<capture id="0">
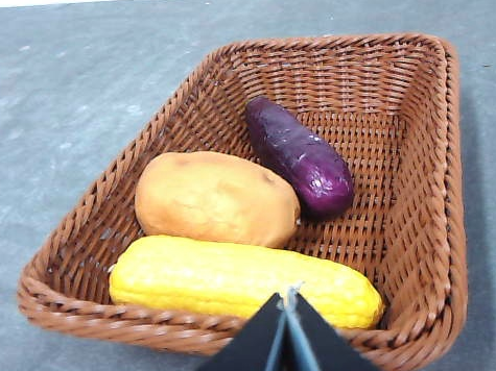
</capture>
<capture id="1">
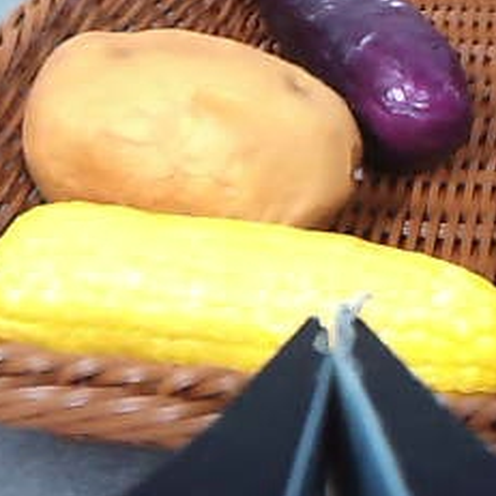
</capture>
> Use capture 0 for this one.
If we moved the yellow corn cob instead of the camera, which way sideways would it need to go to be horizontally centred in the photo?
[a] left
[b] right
b
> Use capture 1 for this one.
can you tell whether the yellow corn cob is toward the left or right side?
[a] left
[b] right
a
